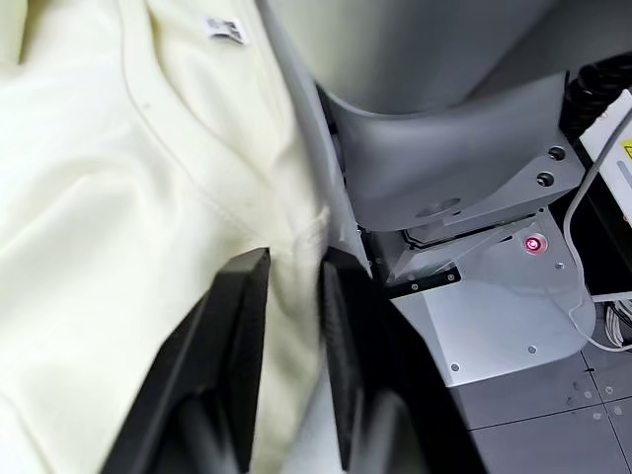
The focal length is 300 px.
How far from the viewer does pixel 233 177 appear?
0.342 feet

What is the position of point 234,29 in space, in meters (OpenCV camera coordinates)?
(-0.028, -0.080, 0.108)

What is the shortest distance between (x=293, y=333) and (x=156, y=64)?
119 mm

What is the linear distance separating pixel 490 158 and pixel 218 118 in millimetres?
107

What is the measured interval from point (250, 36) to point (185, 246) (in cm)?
7.7

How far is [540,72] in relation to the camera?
82 millimetres

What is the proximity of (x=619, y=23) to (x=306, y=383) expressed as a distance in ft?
0.414

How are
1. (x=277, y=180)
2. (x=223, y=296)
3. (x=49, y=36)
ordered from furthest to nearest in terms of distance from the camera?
(x=49, y=36)
(x=277, y=180)
(x=223, y=296)

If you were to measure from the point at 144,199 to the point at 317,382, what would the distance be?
0.092 meters

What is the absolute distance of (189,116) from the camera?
4.41 inches

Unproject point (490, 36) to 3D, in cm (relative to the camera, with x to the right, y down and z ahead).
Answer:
(4.1, -4.9, 6.9)

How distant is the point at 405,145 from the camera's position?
0.348 ft

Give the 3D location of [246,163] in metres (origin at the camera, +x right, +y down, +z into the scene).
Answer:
(-0.023, -0.030, 0.104)

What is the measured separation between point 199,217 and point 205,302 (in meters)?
0.047

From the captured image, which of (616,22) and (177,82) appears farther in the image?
(177,82)

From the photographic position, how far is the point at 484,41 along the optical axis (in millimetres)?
70

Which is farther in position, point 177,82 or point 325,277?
point 177,82

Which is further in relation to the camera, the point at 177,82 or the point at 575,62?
the point at 177,82

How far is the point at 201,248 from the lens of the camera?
104 mm

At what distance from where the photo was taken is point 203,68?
0.373 feet

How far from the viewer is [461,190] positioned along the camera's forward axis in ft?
0.442

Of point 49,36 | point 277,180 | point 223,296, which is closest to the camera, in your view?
point 223,296

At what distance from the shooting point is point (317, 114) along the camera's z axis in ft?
0.333
